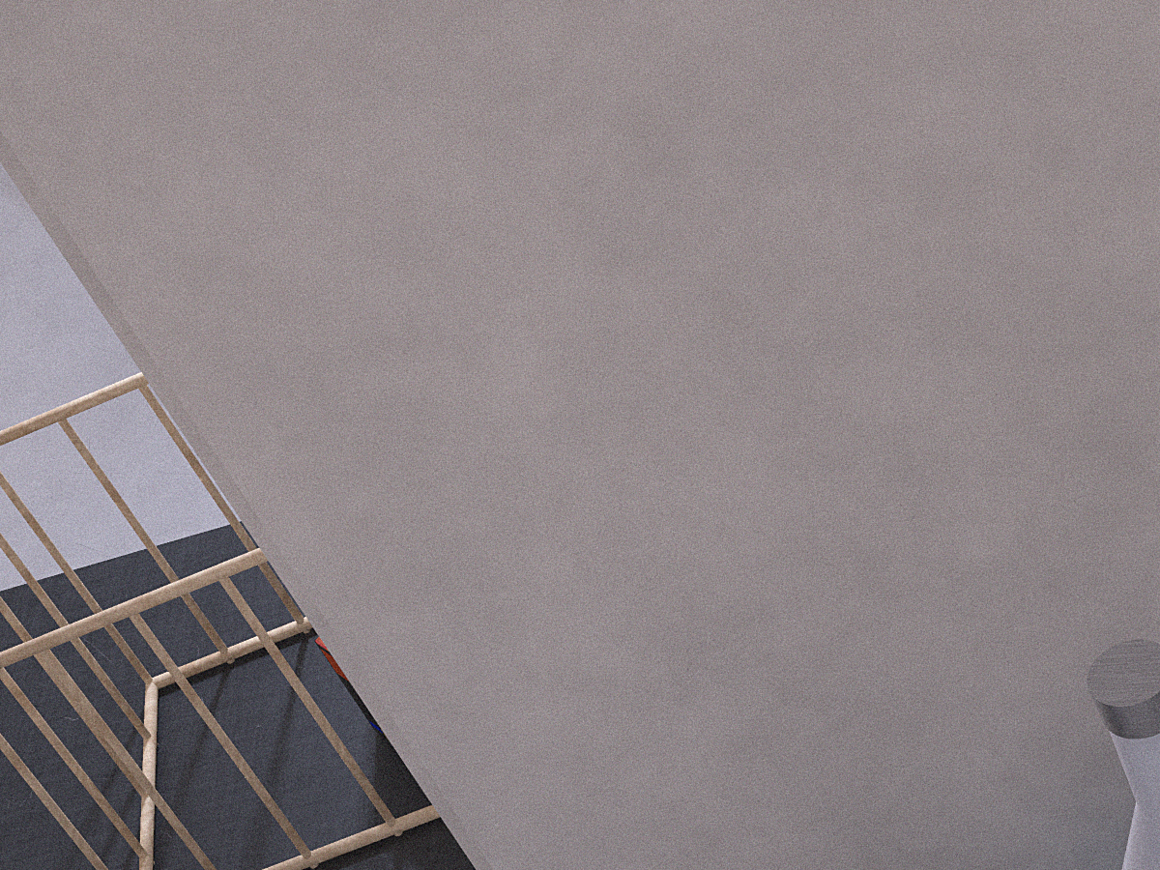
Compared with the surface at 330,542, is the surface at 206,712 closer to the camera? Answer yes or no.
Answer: no
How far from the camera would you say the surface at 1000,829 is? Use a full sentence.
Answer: Looking through the camera, the surface at 1000,829 is about 114.8 cm away.
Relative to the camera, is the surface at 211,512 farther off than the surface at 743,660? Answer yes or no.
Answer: yes
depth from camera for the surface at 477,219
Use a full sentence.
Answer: In this image, the depth of the surface at 477,219 is roughly 96.0 cm.
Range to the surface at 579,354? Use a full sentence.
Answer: Along the camera's viewing axis, the surface at 579,354 is 99.6 cm out.
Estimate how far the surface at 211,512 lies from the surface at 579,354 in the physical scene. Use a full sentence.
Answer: The Euclidean distance from the surface at 579,354 to the surface at 211,512 measures 199.0 cm.
